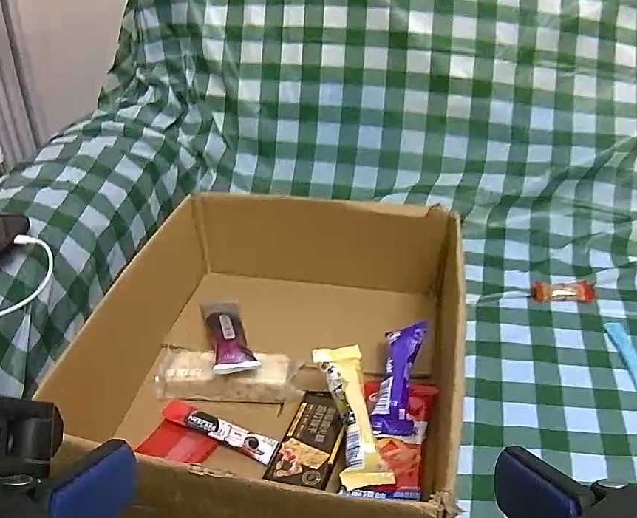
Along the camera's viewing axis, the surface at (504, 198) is 68 centimetres out.
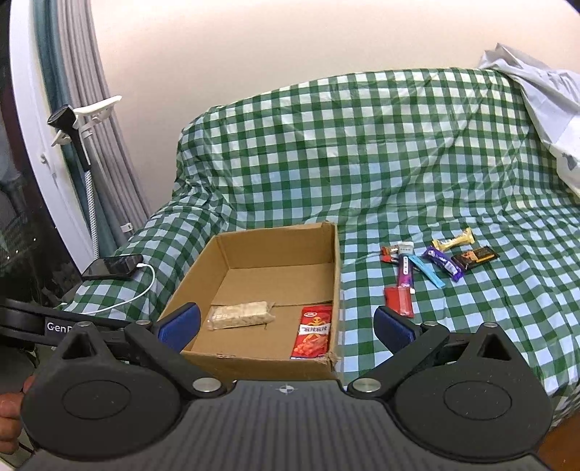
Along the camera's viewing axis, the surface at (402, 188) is 69 centimetres out.
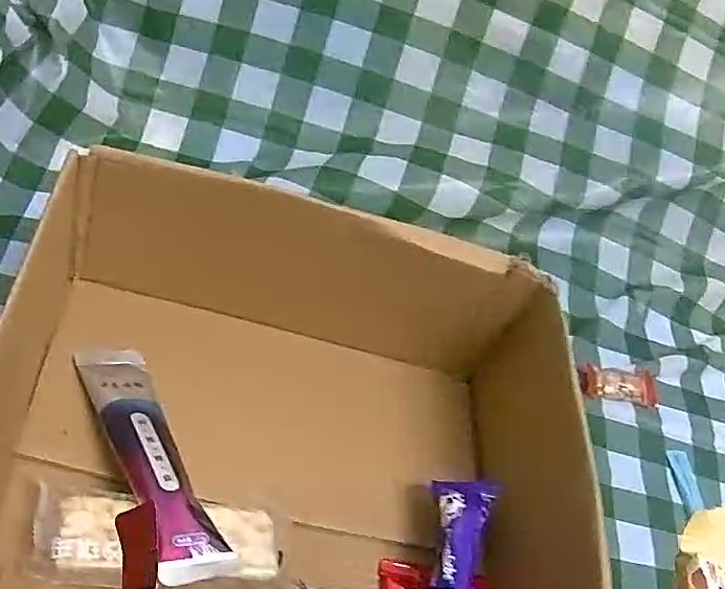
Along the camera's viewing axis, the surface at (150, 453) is 35 centimetres out.
